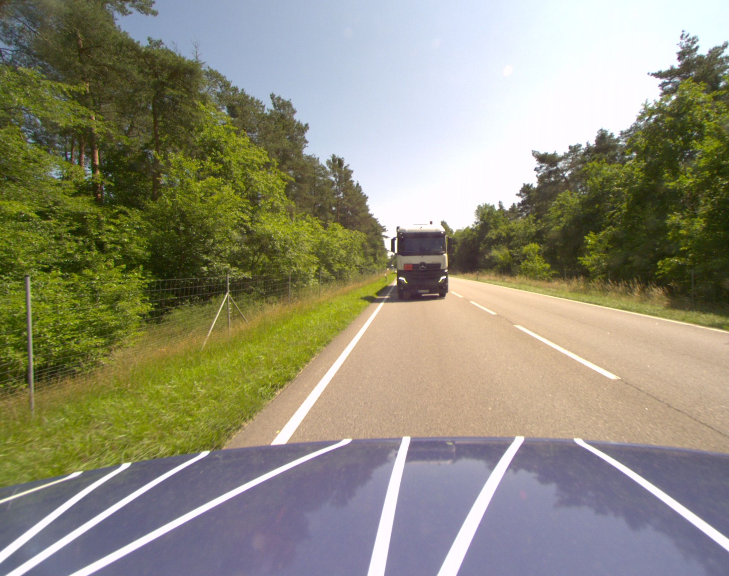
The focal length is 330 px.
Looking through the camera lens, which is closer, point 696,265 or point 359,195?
point 696,265

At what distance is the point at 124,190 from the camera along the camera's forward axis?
1785cm

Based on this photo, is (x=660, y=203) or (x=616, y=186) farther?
(x=616, y=186)

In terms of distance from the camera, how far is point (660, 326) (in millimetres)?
7529

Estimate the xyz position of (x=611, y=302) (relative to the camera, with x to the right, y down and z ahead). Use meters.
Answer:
(9.59, 0.57, 11.91)

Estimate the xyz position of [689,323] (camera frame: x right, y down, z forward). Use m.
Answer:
(8.19, 0.92, 7.51)

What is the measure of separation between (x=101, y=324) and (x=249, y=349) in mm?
3629

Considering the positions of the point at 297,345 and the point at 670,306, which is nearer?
the point at 297,345

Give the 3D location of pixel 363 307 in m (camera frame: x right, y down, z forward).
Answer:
(0.07, 0.76, 13.71)

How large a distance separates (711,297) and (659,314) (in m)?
4.23

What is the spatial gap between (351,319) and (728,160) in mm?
16167

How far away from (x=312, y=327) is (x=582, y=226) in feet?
83.3

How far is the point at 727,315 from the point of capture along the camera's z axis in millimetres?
8367

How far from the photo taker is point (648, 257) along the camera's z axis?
17171mm

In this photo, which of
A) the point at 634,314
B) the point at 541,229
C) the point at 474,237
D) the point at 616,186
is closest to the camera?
the point at 634,314

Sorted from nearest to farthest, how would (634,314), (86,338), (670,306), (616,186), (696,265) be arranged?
(86,338), (634,314), (670,306), (696,265), (616,186)

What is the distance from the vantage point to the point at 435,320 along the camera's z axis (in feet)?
32.8

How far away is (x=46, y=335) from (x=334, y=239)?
71.2 ft

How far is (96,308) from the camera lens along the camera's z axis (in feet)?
29.6

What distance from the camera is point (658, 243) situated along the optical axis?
51.7 feet

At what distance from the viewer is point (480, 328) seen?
845 cm

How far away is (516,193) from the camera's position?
6805 centimetres

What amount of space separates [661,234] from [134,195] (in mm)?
28583
